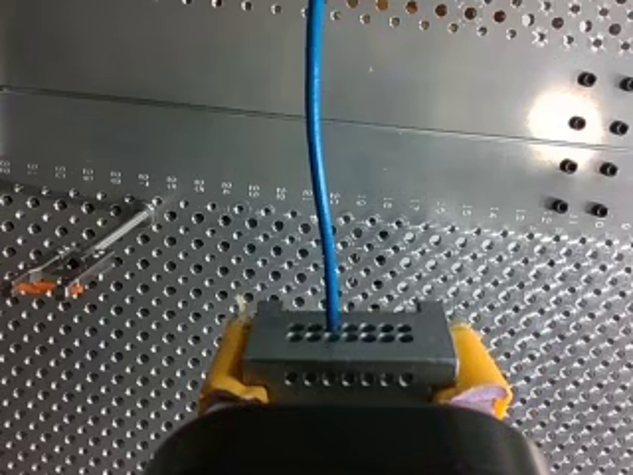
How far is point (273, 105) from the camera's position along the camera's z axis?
427mm

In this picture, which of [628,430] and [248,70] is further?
[628,430]

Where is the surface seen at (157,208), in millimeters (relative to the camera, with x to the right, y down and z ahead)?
(-118, -21, 450)

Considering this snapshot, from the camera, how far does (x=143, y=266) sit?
467 mm

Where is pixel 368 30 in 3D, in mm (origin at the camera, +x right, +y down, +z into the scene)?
(36, -141, 410)

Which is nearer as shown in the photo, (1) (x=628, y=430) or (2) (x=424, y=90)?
(2) (x=424, y=90)

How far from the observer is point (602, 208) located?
0.434 metres

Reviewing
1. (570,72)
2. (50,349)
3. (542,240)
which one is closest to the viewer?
(570,72)

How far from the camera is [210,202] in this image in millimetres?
448

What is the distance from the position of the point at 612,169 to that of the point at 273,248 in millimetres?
256

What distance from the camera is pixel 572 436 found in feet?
1.616

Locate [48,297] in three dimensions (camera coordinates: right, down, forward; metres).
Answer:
(-0.208, 0.047, 0.473)

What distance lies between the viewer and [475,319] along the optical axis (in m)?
0.468

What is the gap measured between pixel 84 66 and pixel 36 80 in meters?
0.035

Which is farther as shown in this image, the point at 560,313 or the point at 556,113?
the point at 560,313

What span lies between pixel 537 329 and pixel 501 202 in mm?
109

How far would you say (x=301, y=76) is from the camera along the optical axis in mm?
420

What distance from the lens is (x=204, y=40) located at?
1.367 ft

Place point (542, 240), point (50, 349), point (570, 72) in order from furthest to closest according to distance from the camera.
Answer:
point (50, 349) → point (542, 240) → point (570, 72)

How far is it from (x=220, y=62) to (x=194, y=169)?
78 millimetres

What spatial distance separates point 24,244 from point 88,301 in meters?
0.062

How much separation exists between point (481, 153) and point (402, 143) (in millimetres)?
58

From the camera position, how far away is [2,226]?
1.504ft
